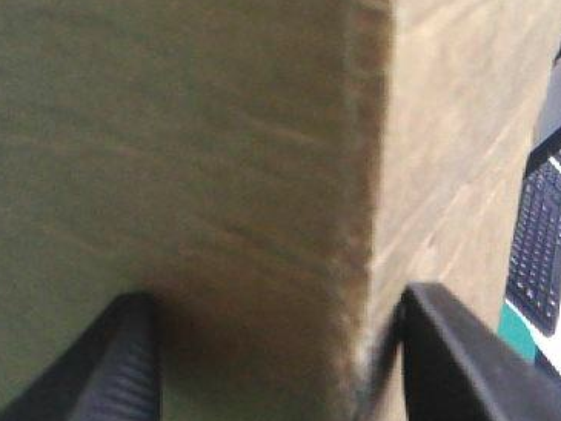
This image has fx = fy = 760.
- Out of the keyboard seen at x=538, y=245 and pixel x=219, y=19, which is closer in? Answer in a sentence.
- Pixel x=219, y=19 is closer to the camera.
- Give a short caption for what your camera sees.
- Close-up of a brown, box-like object between gripper fingers
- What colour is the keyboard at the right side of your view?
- The keyboard is black.
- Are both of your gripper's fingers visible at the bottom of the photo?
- Yes, both are visible.
